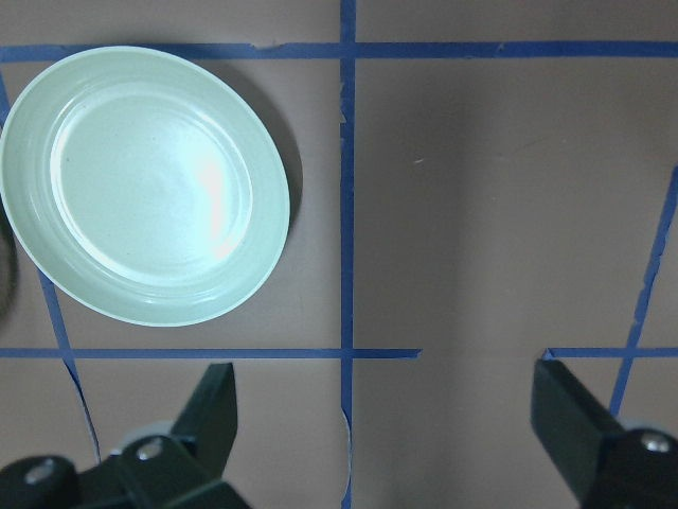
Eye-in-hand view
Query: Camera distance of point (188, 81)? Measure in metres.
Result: ~0.316 m
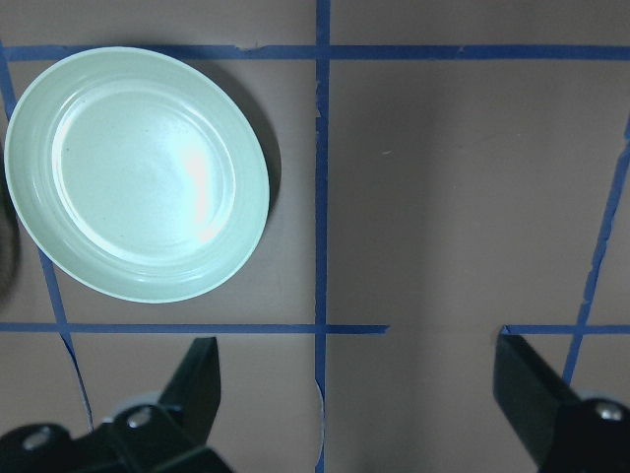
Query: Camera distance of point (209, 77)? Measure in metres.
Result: ~0.338 m
